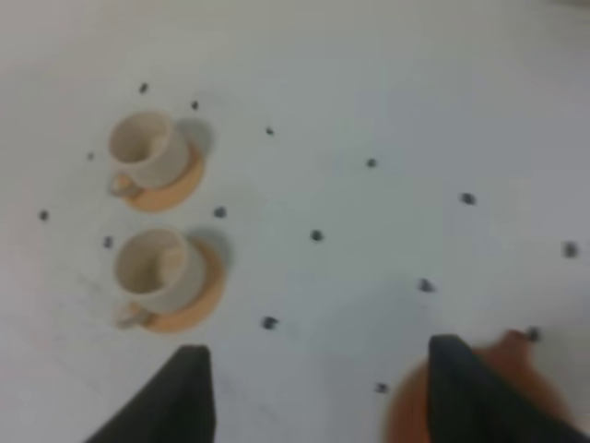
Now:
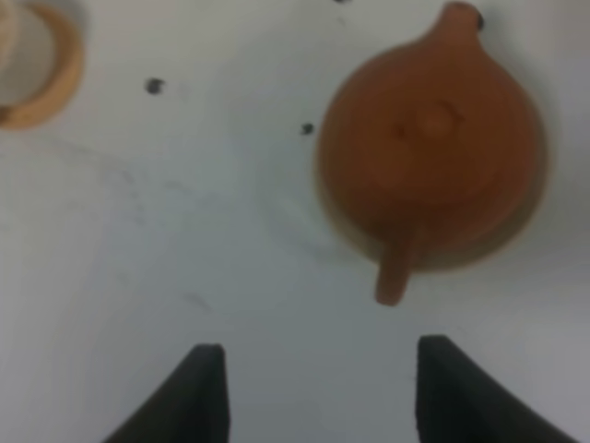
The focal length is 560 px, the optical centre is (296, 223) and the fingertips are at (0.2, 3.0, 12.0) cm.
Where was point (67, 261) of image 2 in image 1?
out of view
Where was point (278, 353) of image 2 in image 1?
out of view
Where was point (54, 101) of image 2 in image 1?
[193, 316]
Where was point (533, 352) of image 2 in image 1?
out of view
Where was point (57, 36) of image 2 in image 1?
[208, 267]
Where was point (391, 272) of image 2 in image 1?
out of view
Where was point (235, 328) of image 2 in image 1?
out of view
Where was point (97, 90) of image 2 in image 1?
[226, 315]
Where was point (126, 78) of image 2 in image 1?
[250, 312]
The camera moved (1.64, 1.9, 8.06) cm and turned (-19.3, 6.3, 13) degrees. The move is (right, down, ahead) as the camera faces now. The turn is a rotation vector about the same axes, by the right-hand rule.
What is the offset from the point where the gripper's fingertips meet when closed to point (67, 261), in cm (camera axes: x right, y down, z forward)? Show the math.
Match in image 1: out of view, so can't triangulate
Depth: about 30.1 cm
Right of the camera = (x - centre x) * depth / focal length = (67 - 296) * 30.1 / 560 = -12.3 cm
Down from the camera = (y - centre y) * depth / focal length = (261 - 223) * 30.1 / 560 = 2.0 cm
Offset = (right, down, depth) - fingertips = (-12.3, 2.0, 30.1) - (0.2, 3.0, 12.0) = (-12.5, -1.0, 18.1) cm
Between the fingers? no
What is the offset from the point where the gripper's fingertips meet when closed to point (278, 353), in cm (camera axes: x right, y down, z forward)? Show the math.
Match in image 1: out of view, so can't triangulate
Depth: about 28.0 cm
Right of the camera = (x - centre x) * depth / focal length = (278 - 296) * 28.0 / 560 = -0.9 cm
Down from the camera = (y - centre y) * depth / focal length = (353 - 223) * 28.0 / 560 = 6.5 cm
Offset = (right, down, depth) - fingertips = (-0.9, 6.5, 28.0) - (0.2, 3.0, 12.0) = (-1.1, 3.5, 16.0) cm
Between the fingers? no
